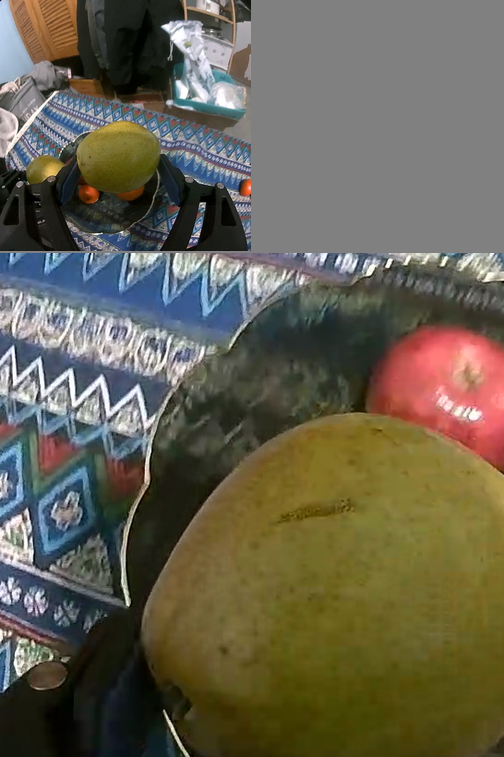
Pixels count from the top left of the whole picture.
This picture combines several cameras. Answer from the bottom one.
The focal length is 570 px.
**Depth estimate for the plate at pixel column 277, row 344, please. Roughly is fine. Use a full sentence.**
Judging by eye, the plate at pixel column 277, row 344 is 22 cm from the camera.

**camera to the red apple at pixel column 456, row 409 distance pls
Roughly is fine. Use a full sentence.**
From the lens, the red apple at pixel column 456, row 409 is about 19 cm away.

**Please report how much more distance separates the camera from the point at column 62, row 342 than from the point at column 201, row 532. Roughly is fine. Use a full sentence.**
The depth offset of the point at column 62, row 342 relative to the point at column 201, row 532 is 18 cm.

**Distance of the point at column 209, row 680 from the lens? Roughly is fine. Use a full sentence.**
The z-distance from the camera to the point at column 209, row 680 is 7 cm.

